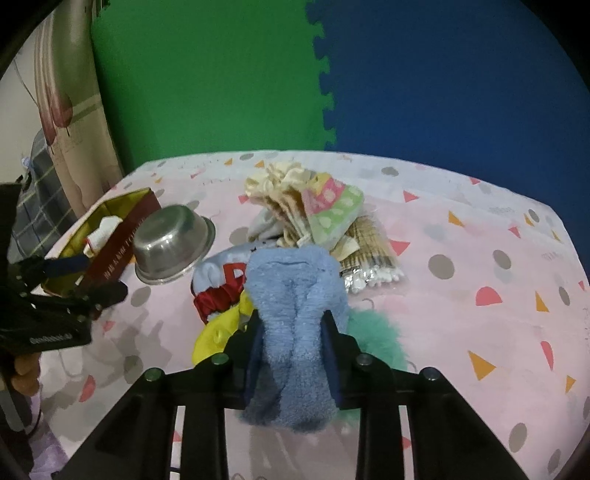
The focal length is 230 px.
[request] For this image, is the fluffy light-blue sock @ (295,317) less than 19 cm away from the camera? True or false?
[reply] true
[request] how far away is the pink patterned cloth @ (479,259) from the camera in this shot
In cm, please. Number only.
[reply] 19.5
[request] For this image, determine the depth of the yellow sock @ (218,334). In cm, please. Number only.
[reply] 14.8
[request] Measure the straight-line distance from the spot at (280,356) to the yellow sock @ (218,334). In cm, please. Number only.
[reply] 6.3
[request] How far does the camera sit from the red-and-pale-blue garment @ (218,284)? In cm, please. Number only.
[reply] 18.6
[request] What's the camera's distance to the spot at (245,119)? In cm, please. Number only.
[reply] 42.3
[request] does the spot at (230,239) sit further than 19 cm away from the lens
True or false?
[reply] true
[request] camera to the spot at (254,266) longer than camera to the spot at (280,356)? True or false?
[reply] true
